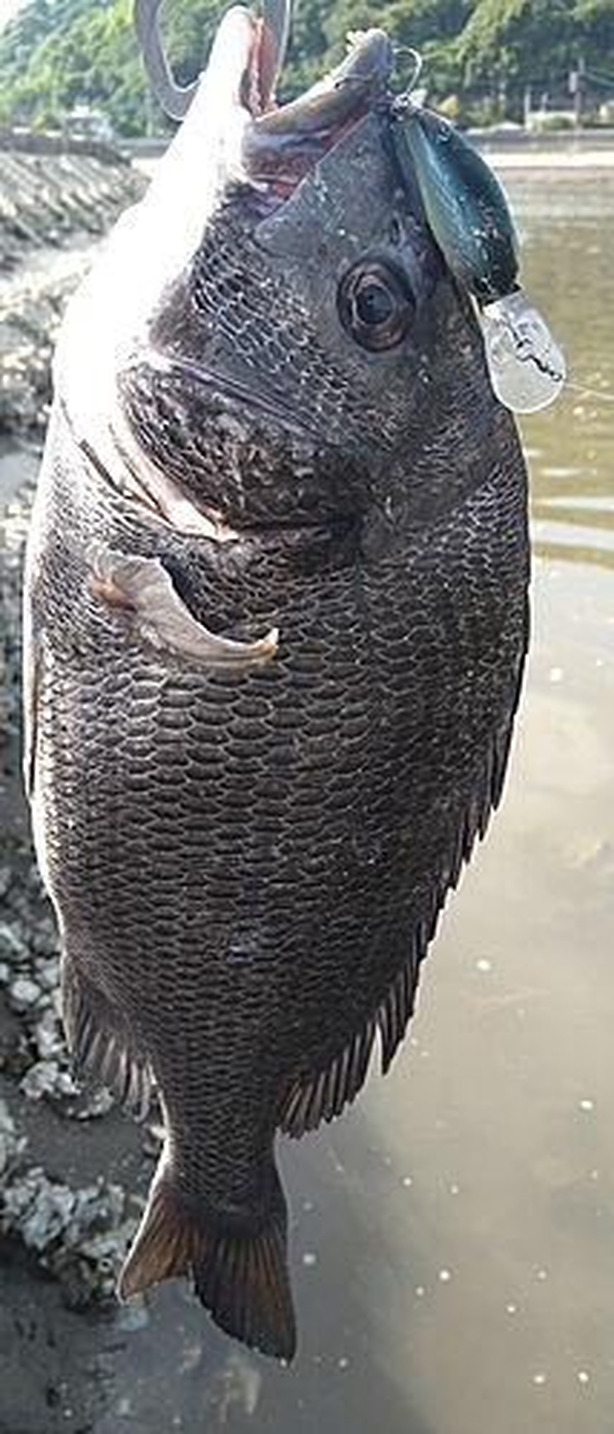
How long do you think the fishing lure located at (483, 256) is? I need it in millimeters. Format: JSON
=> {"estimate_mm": 75}
